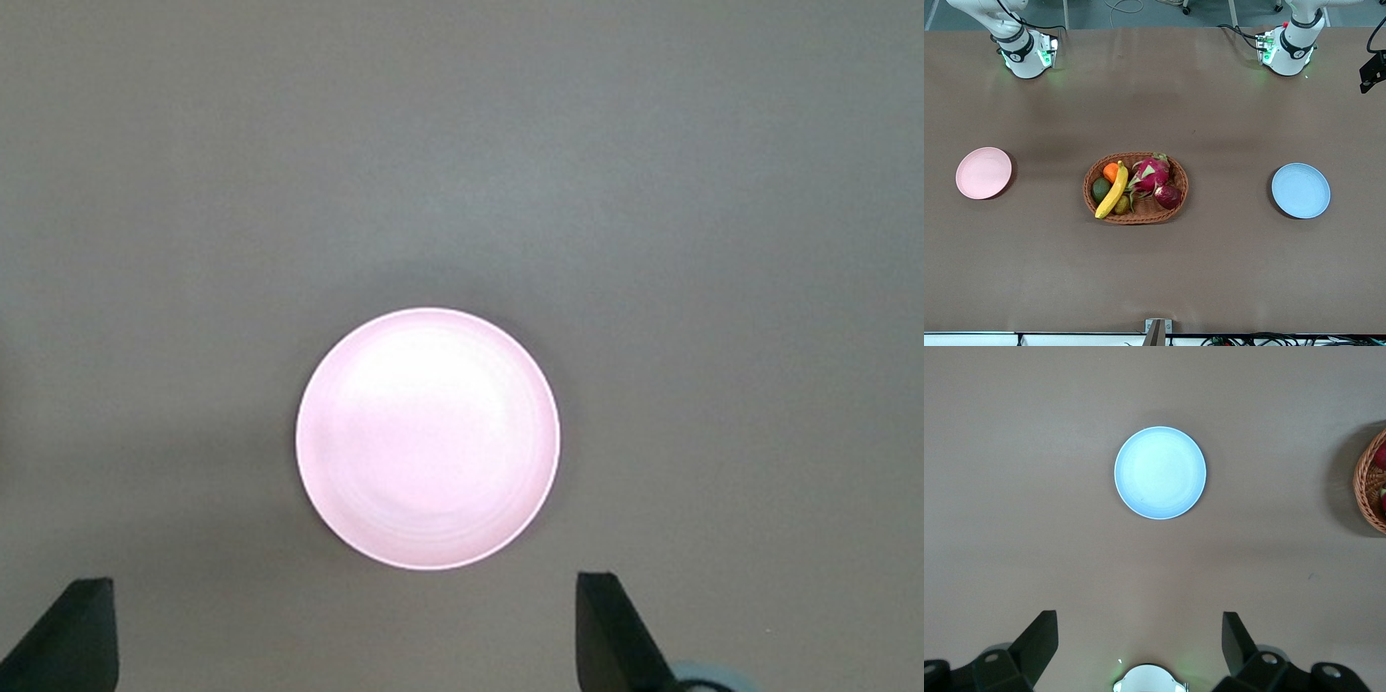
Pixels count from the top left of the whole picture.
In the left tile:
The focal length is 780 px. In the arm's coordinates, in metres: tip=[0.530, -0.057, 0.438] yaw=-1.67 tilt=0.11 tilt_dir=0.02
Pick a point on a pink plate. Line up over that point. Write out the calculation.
Pink plate: at (429, 439)
Where the gripper would land: (386, 381)
Error right in the picture ≈ 0.033 m
Error up in the picture ≈ -0.045 m
Picture right, in the arm's axes = (cos(yaw), sin(yaw)) = (cos(-1.67), sin(-1.67)) = (-0.099, -0.995)
Picture up, in the arm's axes = (-sin(yaw), cos(yaw)) = (0.995, -0.099)
Move = error right * picture right + error up * picture up = 0.033 * (-0.099, -0.995) + (-0.045) * (0.995, -0.099) = (-0.048, -0.028) m
Goal = tip + move = (0.530, -0.057) + (-0.048, -0.028) = (0.482, -0.085) m
Length of the move = sqrt((-0.048)^2 + (-0.028)^2) = 0.056 m
Lined up to begin with (within 0.02 m)? 0.056 >= 0.02, so no
